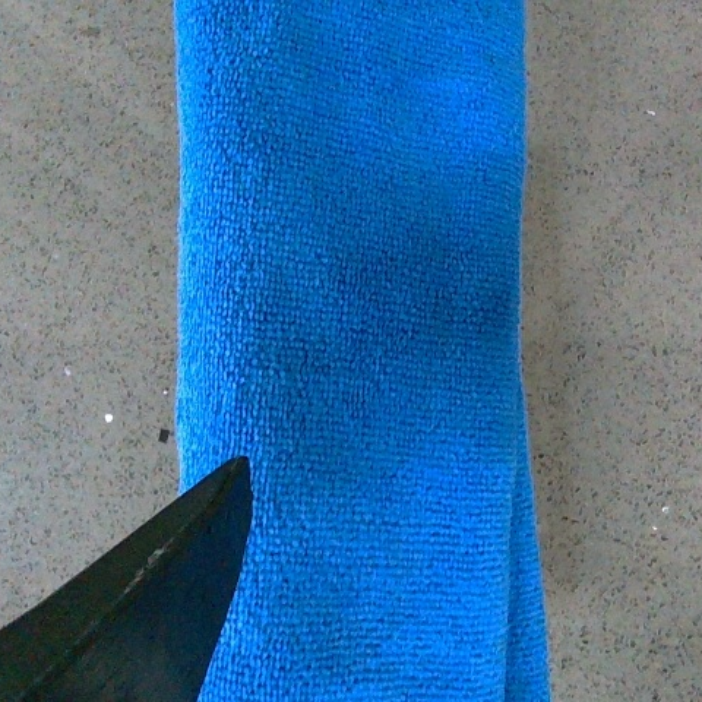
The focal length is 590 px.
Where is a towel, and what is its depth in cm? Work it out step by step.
Position in the image: (351, 139)
Endpoints: (179, 356), (518, 344)
Size in pixels = √((518 - 179)² + (356 - 344)²) = 339 px
Real size ≈ 9.4 cm
Depth = focal length · real size / size in pixels = 590 · 9.4 / 339 = 16.4 cm
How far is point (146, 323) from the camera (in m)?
0.326
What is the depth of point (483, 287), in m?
0.169
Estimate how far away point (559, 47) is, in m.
0.323
